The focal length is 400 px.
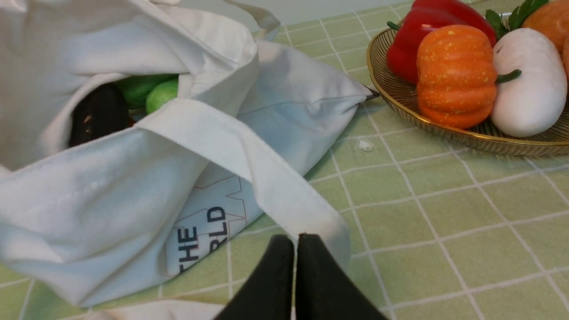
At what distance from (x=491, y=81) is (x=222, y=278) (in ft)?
0.774

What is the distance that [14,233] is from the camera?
20.3 cm

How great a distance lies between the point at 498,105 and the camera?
30.6 centimetres

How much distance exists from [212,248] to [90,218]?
0.314 ft

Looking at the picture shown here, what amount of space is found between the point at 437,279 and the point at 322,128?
0.510ft

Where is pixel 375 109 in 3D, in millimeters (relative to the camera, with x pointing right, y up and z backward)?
(86, 54, -387)

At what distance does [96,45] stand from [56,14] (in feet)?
0.107

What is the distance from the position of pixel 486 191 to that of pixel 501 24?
0.201 metres

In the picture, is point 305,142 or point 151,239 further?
point 305,142

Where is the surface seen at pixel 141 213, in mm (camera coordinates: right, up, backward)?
(-83, -28, -230)

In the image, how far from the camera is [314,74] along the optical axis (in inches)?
14.11

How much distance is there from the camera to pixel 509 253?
10.25 inches

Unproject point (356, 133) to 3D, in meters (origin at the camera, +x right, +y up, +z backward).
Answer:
(0.063, 0.029, -0.364)

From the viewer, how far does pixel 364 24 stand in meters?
0.518

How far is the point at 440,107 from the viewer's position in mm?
308

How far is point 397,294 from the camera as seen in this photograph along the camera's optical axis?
9.74 inches

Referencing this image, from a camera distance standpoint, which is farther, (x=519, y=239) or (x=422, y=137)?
(x=422, y=137)

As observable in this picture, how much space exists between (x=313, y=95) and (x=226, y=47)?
99 mm

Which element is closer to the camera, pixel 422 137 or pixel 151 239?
pixel 151 239

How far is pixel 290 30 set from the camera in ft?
1.733

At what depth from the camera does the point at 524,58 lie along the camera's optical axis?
316 mm
